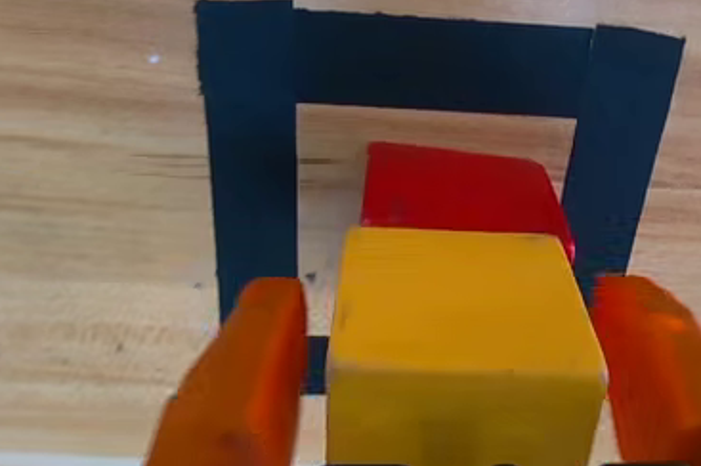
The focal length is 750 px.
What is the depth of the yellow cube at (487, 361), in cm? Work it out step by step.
Physical size ≈ 3.7 cm
Edges: (330, 354), (605, 367)
Apparent size = √((605 − 330)² + (367 − 354)²) = 275 px
Distance = focal length × physical size / apparent size = 750 × 3.7 / 275 = 10.1 cm
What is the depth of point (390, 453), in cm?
10.6
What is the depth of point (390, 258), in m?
0.122
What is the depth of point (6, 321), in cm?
19.1
